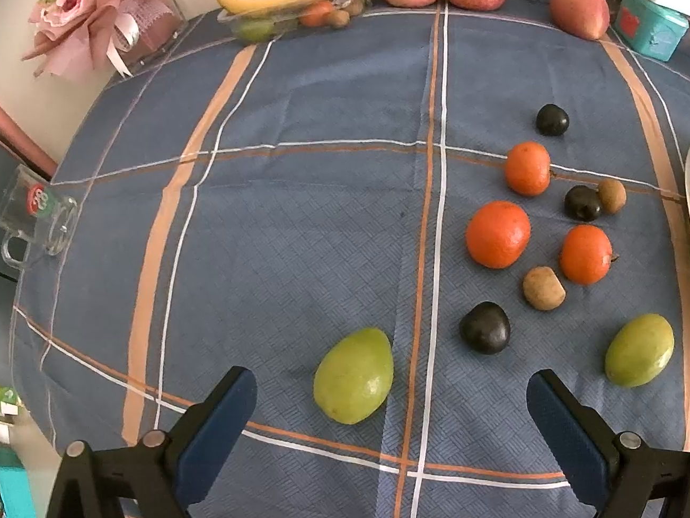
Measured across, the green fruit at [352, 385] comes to 4.8 cm.
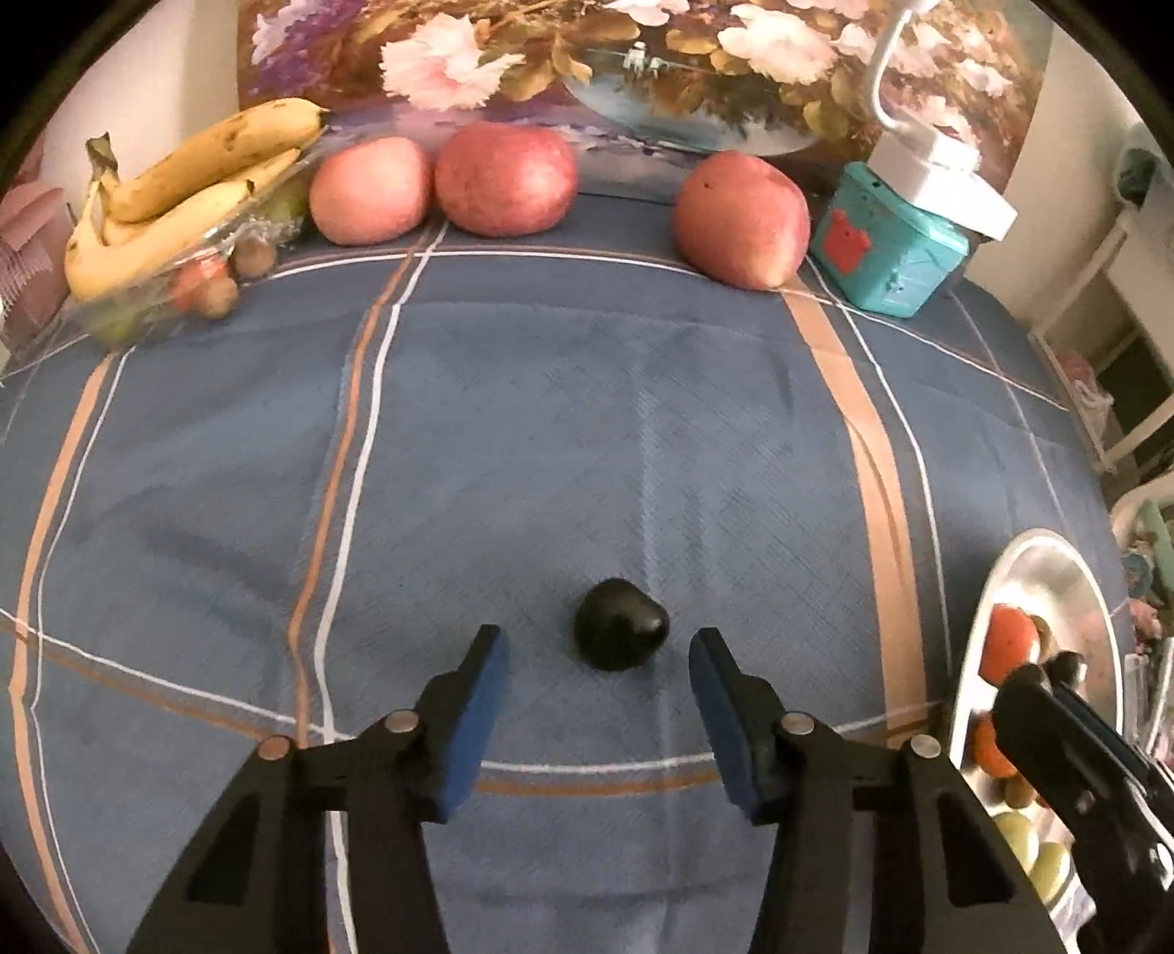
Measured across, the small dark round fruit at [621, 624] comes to 2.4 cm.
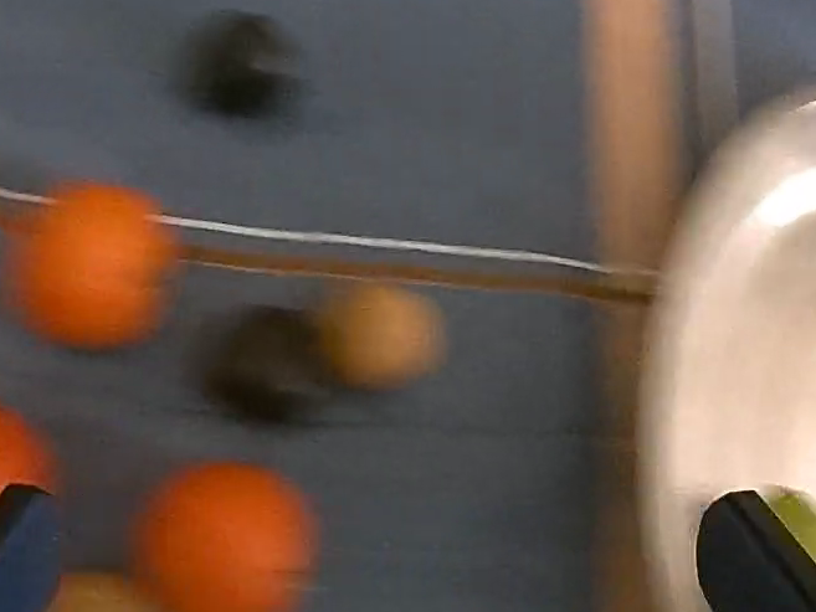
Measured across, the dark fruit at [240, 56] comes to 2.7 cm.
